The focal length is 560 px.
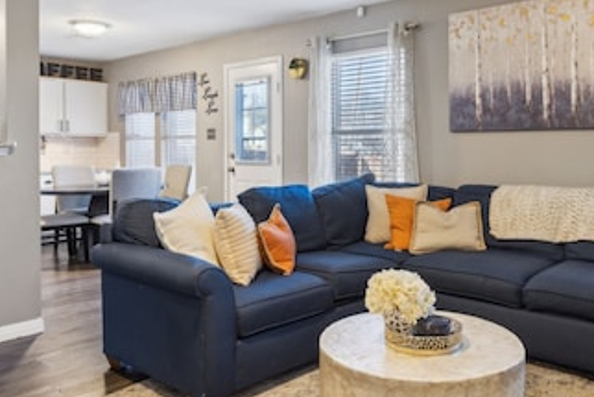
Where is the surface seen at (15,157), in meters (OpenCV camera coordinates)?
(-1.73, -0.27, 3.71)

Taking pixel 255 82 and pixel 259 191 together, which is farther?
pixel 255 82

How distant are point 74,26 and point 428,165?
149 inches

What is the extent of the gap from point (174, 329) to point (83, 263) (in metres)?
3.62

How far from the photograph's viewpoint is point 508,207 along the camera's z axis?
3.55 m

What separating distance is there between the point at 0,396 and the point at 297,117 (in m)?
3.41

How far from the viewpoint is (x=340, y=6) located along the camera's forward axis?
4885mm

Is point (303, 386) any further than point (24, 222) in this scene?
No

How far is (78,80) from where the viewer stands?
314 inches

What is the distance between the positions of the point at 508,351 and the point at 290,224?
1.84 m

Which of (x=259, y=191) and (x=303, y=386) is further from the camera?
(x=259, y=191)

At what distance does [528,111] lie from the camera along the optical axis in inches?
150

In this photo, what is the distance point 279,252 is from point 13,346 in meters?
1.74

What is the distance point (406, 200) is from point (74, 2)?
3371 mm

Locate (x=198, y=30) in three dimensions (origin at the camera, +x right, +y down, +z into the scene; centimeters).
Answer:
(-103, -181, 602)

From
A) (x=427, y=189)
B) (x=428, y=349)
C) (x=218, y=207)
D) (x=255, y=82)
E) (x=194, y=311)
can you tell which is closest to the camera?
(x=428, y=349)

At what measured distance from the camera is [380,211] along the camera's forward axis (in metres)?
3.95

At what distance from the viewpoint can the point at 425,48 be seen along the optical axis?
14.5 ft

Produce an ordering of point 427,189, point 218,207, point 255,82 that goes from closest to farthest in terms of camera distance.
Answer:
point 218,207 < point 427,189 < point 255,82

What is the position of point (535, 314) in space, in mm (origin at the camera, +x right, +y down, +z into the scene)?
(1238, 594, 2837)

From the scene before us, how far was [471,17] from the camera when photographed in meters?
4.07

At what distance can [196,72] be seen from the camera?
21.8 feet

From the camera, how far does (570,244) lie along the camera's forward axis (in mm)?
3265
